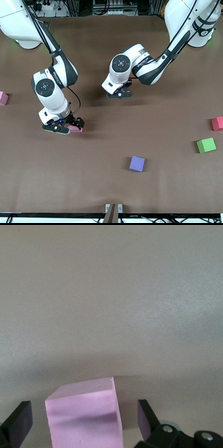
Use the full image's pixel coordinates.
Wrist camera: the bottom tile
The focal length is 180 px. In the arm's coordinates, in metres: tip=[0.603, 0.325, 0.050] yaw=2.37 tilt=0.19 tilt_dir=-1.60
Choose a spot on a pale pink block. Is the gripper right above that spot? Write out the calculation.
Pale pink block: pixel (85, 415)
Going straight down, the gripper lands at: (85, 402)
Gap right in the picture ≈ 0.003 m
Gap up in the picture ≈ -0.005 m
Picture right, in the arm's axes = (cos(yaw), sin(yaw)) = (cos(2.37), sin(2.37)) = (-0.717, 0.697)
Picture up, in the arm's axes = (-sin(yaw), cos(yaw)) = (-0.697, -0.717)
Move = gap right × picture right + gap up × picture up = 0.003 × (-0.717, 0.697) + (-0.005) × (-0.697, -0.717) = (0.001, 0.006) m
New position = tip + move = (0.603, 0.325) + (0.001, 0.006) = (0.604, 0.331) m
Length of the move = √(0.001² + 0.006²) = 0.006 m
Lined up (within 0.02 m)? 0.006 < 0.02, so yes
